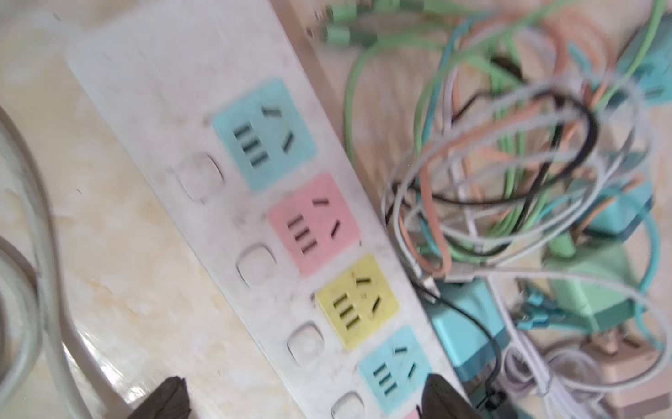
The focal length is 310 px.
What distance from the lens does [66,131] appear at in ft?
0.400

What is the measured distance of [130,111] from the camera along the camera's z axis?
0.110 m

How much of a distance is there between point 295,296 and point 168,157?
0.257 ft

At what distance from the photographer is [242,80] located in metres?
0.128

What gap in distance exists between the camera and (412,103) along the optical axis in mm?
186

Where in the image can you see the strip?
[285, 225]

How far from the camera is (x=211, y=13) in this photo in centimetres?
12.1

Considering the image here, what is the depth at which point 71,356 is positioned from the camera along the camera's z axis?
0.127m

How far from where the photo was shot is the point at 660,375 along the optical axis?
24.4cm

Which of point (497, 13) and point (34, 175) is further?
point (497, 13)

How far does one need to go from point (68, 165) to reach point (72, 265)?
0.139 ft

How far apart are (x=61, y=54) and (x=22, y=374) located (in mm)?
133

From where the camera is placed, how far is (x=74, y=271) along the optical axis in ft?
0.412

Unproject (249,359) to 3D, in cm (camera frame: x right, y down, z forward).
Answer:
(-4.8, 7.7, 16.0)

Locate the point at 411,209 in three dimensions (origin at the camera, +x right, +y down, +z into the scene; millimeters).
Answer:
(40, 0, 174)

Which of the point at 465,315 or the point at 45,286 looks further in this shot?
the point at 465,315

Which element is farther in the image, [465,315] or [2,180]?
[465,315]

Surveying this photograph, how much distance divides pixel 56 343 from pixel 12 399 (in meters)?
0.029
